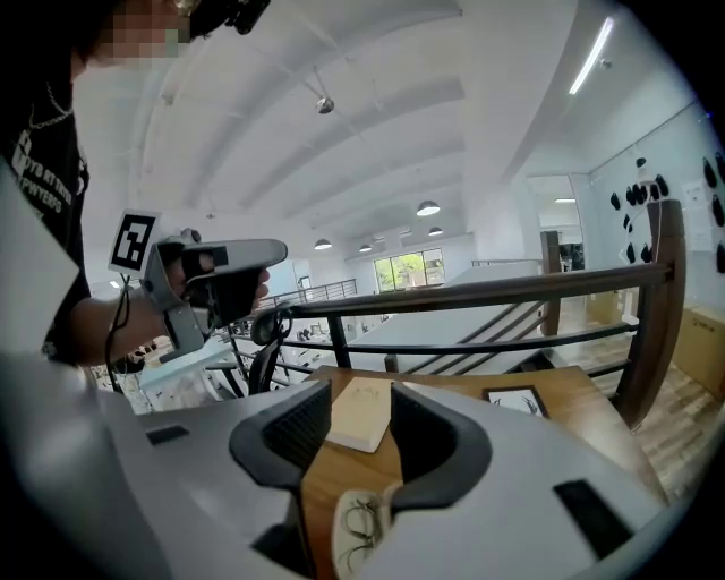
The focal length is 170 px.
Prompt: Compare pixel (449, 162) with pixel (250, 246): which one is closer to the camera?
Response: pixel (250, 246)

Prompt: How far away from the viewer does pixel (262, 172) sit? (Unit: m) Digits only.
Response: 2.86

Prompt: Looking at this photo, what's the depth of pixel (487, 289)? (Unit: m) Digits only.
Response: 0.46

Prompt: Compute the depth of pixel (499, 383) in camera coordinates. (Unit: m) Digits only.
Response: 0.39

